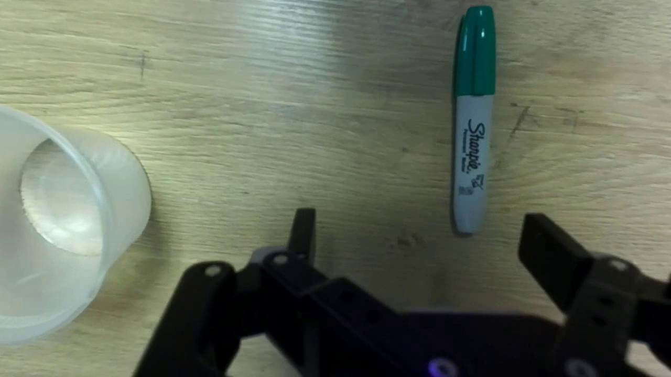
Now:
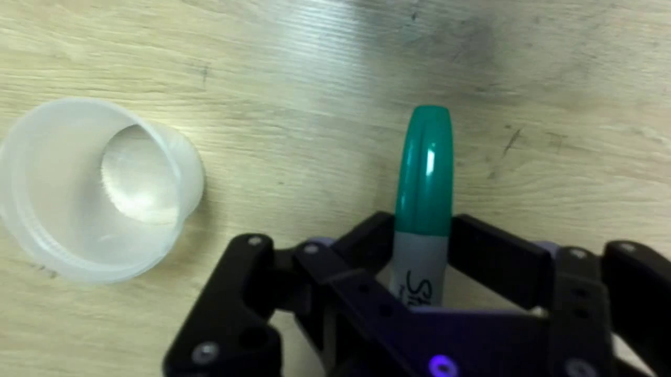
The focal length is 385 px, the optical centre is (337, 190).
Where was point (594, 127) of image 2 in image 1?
[615, 98]
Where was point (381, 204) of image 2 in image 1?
[371, 209]
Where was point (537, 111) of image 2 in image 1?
[547, 84]
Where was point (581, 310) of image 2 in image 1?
on the gripper
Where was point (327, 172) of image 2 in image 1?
[303, 175]
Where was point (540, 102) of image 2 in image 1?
[550, 73]
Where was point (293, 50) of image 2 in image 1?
[249, 28]
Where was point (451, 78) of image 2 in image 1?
[443, 50]
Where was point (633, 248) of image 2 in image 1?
on the gripper
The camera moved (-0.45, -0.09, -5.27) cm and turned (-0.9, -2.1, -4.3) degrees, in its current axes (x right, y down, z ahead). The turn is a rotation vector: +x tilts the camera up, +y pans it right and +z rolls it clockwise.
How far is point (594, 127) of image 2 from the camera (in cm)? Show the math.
Same point in image 1: (615, 98)
Lens distortion: small
With the camera's turn undone = (615, 98) rotated by (0.9, 2.1, 4.3) degrees = (645, 111)
Shift in x = 645 - 594 = 51 px
Pixels from centre = 645 - 337 = 308 px
Depth = (focal length * move right - pixels from centre * move ahead) / shift = (385 * (-0.45) - 308 * (-5.27)) / 51 = (-173.25 - (-1623.16)) / 51 = 1449.91 / 51 = 28.4 cm
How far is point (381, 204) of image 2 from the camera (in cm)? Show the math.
Same point in image 1: (371, 209)
Lens distortion: small
With the camera's turn undone = (371, 209) rotated by (0.9, 2.1, 4.3) degrees = (384, 206)
Shift in x = 384 - 381 = 3 px, too small to triangulate
Depth: about 30.4 cm
